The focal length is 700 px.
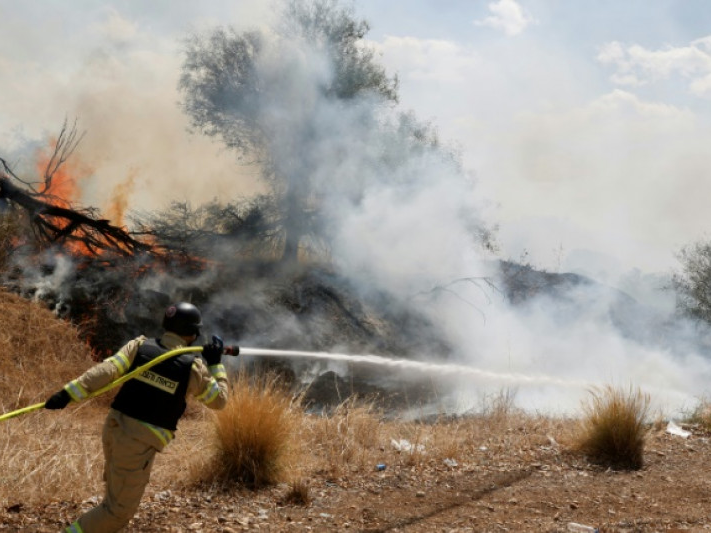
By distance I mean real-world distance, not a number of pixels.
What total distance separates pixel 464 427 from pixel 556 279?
9145 mm

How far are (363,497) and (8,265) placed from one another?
7933mm

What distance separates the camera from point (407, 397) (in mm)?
10413

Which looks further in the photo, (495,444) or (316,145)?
(316,145)

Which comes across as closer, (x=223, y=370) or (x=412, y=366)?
(x=223, y=370)

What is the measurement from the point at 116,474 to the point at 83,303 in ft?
24.8

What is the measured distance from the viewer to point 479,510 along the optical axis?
4.71 m

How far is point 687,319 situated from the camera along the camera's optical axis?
1704cm

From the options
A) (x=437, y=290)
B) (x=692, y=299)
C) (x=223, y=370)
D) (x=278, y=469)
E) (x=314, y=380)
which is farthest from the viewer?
(x=692, y=299)

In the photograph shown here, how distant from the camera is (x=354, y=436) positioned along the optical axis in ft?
20.5

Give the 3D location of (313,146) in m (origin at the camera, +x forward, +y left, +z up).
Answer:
(13.23, 0.79, 2.27)

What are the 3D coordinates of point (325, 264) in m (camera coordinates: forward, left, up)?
(12.93, 0.55, 0.04)

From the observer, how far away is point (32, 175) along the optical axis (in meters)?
13.9

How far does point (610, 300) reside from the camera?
15579 millimetres

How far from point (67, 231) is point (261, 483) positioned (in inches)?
299

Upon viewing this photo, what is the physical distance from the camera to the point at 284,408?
533 cm

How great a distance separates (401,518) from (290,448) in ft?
3.55

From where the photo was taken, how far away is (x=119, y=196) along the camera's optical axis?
14045 millimetres

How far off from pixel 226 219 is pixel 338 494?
868 cm

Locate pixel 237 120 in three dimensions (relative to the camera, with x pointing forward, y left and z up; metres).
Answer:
(13.48, 2.27, 2.81)

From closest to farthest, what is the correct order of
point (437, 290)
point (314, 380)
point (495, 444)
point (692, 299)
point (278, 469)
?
point (278, 469) → point (495, 444) → point (314, 380) → point (437, 290) → point (692, 299)

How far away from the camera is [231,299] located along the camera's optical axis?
11.3 meters
